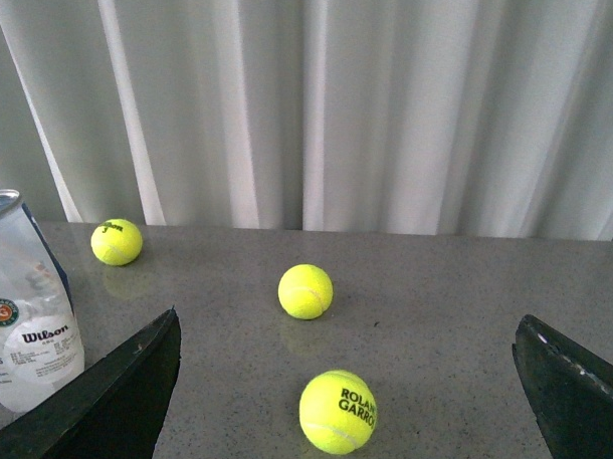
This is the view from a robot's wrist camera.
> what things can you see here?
three tennis balls, a wilson ball can, a dark tabletop, a grey curtain and black gripper fingers
> Depth to point <273, 265>, please. (in m) Number only.
0.618
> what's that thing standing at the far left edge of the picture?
it's a clear wilson tennis ball can.
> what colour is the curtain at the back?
light grey
